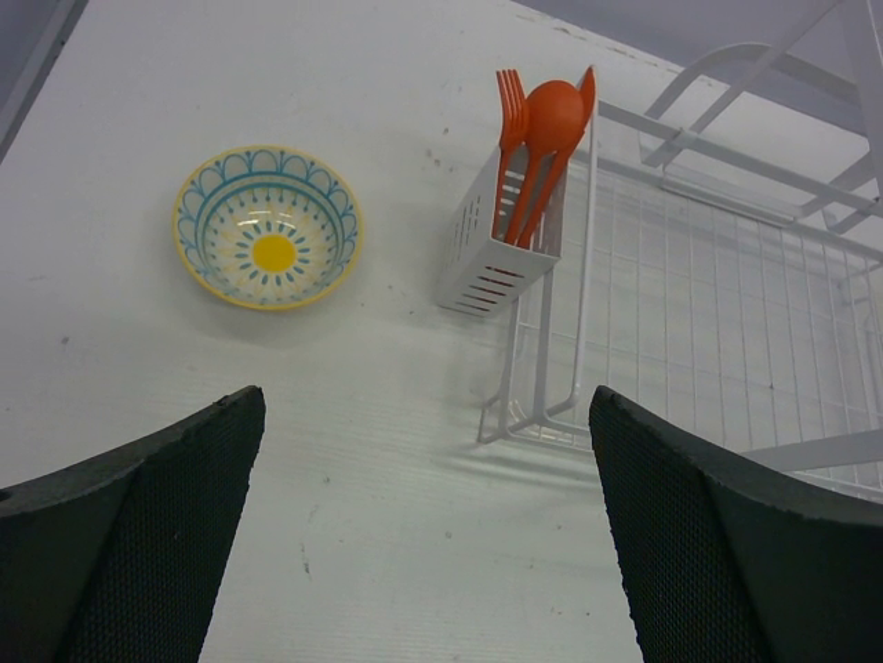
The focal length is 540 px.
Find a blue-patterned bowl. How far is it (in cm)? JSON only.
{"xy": [265, 220], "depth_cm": 39.5}
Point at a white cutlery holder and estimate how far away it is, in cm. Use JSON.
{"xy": [486, 272], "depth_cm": 36.0}
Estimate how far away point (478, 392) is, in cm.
41.3
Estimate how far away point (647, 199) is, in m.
0.537
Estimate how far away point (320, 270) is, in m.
0.390
